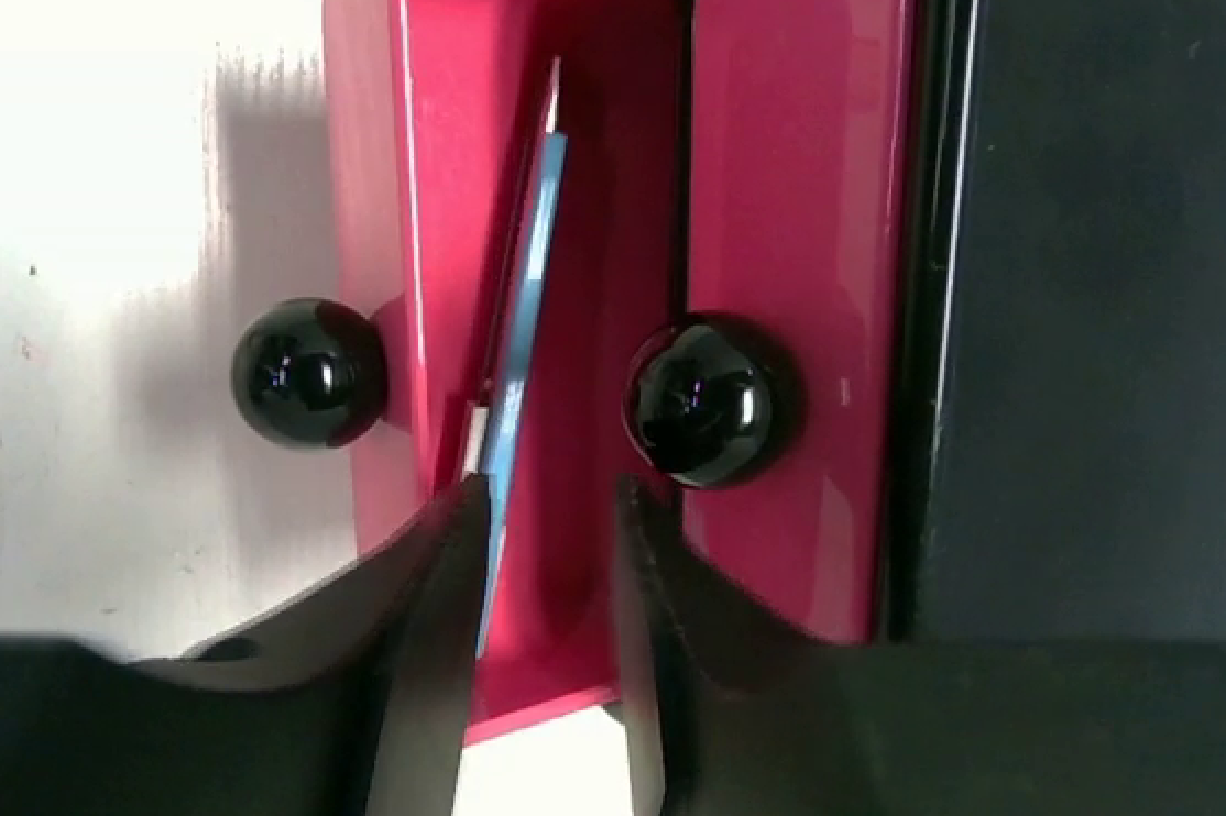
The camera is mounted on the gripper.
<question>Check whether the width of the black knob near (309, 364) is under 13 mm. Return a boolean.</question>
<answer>false</answer>
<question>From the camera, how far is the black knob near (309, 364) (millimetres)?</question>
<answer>Depth: 161 mm.</answer>
